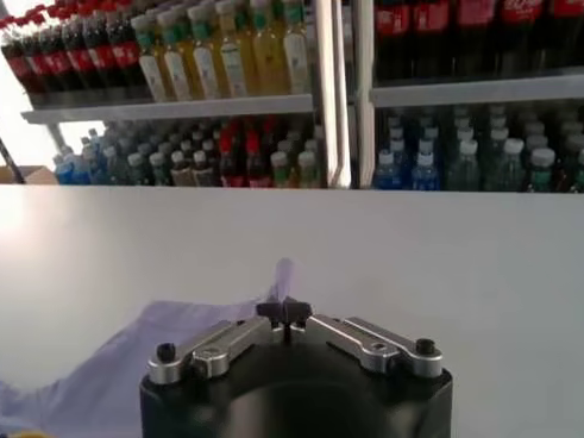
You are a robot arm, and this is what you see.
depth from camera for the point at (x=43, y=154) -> 2068 mm
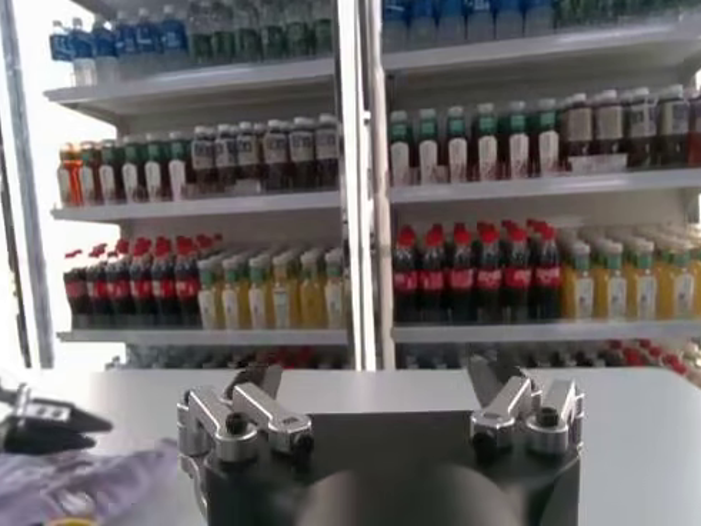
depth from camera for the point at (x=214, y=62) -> 1317 mm
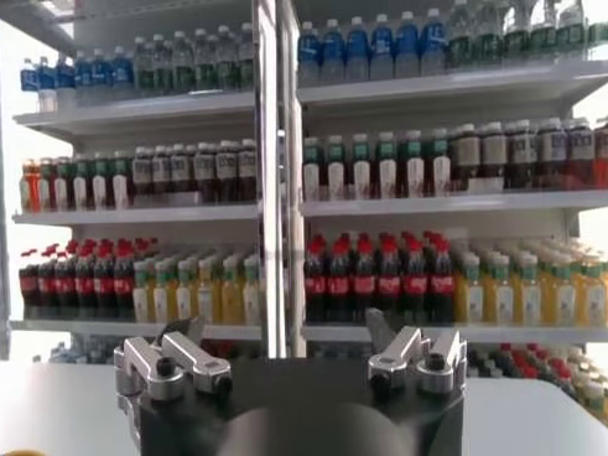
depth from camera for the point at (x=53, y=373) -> 676 mm
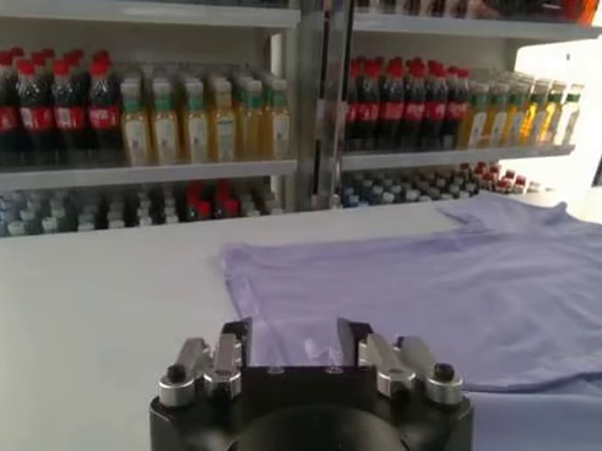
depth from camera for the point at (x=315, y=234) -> 507 mm
